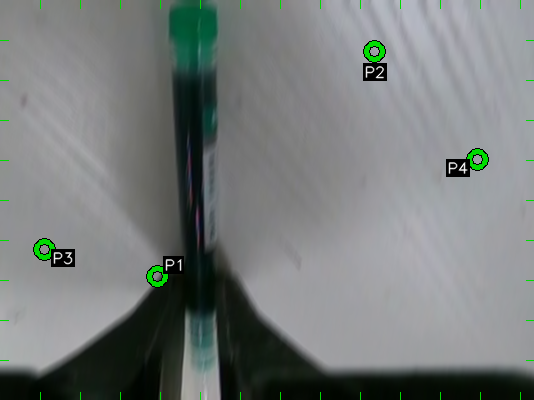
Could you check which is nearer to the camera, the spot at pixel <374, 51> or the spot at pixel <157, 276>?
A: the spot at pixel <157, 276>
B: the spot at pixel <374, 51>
B: the spot at pixel <374, 51>
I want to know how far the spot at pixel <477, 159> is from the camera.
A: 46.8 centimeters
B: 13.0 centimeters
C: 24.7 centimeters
B: 13.0 centimeters
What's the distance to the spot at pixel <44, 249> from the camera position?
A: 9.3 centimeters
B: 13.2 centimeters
B: 13.2 centimeters
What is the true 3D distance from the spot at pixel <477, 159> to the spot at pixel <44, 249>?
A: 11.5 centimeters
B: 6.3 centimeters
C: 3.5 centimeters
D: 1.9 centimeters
A: 11.5 centimeters
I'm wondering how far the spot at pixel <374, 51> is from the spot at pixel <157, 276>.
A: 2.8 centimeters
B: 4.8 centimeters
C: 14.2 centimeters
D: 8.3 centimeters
D: 8.3 centimeters
